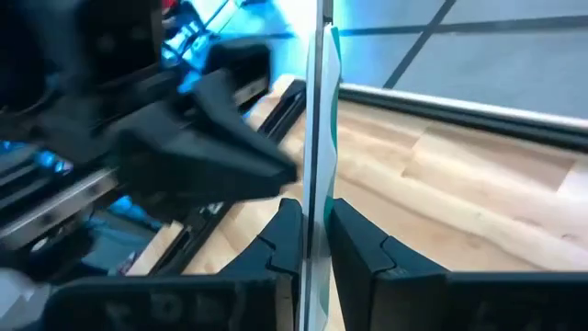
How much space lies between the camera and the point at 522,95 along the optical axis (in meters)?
1.21

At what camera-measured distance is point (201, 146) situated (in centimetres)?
13.6

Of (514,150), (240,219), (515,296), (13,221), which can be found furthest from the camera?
(240,219)

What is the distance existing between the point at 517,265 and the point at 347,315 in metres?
0.30

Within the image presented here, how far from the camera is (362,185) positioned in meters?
0.46

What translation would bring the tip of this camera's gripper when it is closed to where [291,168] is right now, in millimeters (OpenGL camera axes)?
(-11, 17, -24)

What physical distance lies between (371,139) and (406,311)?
46.4cm

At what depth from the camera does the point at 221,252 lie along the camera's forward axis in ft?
1.85

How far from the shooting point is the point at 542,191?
31.2cm

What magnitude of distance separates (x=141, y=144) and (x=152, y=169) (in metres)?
0.01

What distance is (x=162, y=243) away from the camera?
2.226 feet

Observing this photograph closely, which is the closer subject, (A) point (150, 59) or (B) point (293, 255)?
(B) point (293, 255)

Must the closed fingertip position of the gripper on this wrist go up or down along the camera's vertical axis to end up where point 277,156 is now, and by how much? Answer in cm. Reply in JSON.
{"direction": "up", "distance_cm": 2.2}

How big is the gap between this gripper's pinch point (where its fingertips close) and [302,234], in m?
0.02

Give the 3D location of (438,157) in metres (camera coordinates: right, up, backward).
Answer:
(0.197, 0.010, -0.404)

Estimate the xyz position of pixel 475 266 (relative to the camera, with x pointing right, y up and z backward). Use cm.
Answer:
(19.3, -10.7, -31.3)

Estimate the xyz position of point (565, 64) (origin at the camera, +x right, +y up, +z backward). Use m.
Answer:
(1.084, 0.398, -1.179)

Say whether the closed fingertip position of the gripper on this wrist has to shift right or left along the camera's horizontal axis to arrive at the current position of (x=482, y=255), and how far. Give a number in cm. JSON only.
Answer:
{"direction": "right", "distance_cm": 19.1}

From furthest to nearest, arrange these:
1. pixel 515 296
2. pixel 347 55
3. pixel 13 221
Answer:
pixel 347 55 > pixel 13 221 > pixel 515 296

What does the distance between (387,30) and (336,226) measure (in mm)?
2257

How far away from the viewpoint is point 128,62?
15.7 cm

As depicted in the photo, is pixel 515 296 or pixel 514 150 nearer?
pixel 515 296

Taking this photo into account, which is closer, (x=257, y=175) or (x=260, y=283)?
(x=260, y=283)

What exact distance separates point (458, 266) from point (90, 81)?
0.36 meters

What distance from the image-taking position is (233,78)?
0.644 ft

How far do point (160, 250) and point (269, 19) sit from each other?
3.40 m

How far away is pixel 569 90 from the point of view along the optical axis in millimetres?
1116
